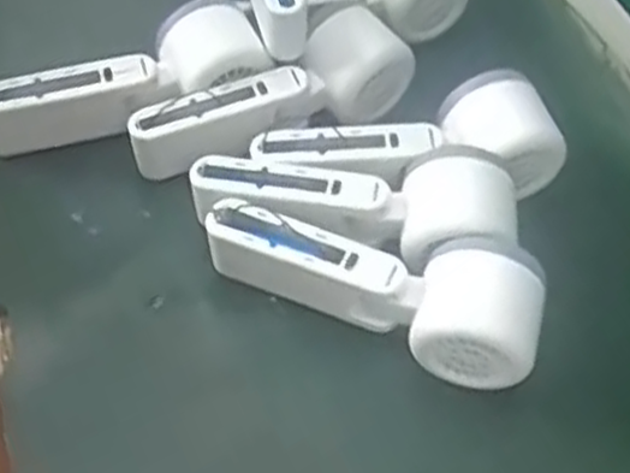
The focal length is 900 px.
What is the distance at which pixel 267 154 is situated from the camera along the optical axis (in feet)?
1.554

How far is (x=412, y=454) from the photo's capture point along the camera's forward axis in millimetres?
431

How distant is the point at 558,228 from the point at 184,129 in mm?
207

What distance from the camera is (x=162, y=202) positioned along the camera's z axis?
496 millimetres

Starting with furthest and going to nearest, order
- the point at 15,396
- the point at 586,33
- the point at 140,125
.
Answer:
the point at 586,33 → the point at 140,125 → the point at 15,396

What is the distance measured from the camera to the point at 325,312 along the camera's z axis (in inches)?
18.03

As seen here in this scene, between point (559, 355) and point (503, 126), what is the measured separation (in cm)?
12.2

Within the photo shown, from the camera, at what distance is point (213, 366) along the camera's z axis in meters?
0.449

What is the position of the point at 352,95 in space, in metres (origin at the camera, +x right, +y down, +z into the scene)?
(0.021, -0.080, 0.513)

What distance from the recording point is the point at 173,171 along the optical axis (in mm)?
500

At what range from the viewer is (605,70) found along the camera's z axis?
56.8 centimetres

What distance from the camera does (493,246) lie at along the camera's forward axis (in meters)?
0.434

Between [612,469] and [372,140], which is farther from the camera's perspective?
[372,140]

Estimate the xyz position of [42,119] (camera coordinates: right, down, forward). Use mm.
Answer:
(-150, -64, 493)

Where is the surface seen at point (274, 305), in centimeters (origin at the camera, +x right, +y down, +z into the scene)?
(-2.1, 3.5, 46.8)

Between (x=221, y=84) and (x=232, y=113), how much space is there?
2.1 cm

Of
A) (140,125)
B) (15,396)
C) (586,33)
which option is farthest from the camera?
(586,33)

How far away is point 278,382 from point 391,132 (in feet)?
0.471

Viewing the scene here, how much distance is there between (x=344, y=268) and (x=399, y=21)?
0.670 feet

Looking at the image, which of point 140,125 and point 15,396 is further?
point 140,125

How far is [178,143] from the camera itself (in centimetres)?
48.9

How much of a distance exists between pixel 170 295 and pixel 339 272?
0.309 ft
